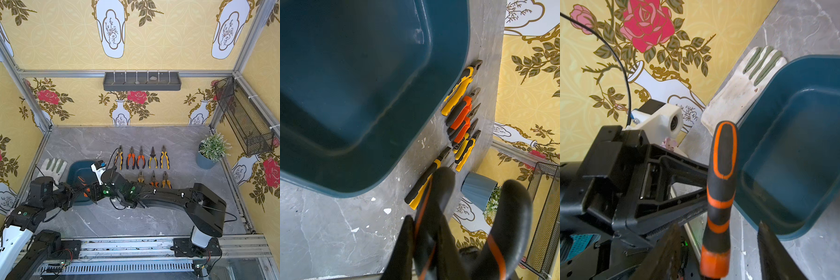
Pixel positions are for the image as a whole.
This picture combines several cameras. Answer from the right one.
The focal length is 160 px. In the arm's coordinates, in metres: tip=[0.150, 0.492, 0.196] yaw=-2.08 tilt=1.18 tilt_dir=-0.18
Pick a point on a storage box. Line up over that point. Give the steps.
Storage box: at (813, 150)
Spot straight below the gripper: (799, 245)
Offset right in the image ≈ 0.056 m
Offset up in the image ≈ 0.118 m
Image right, in the arm's axes = (cos(yaw), sin(yaw)) = (cos(-2.08), sin(-2.08)) = (-0.487, -0.873)
Image up, in the arm's axes = (-sin(yaw), cos(yaw)) = (0.873, -0.487)
Move = offset right * image right + offset up * image up = 0.056 * (-0.487, -0.873) + 0.118 * (0.873, -0.487) = (0.076, -0.106) m
Target = tip + move = (0.150, 0.492) + (0.076, -0.106) = (0.226, 0.386) m
Distance to move = sqrt(0.076^2 + (-0.106)^2) = 0.130 m
Already lined up (within 0.02 m)? 0.130 >= 0.02, so no
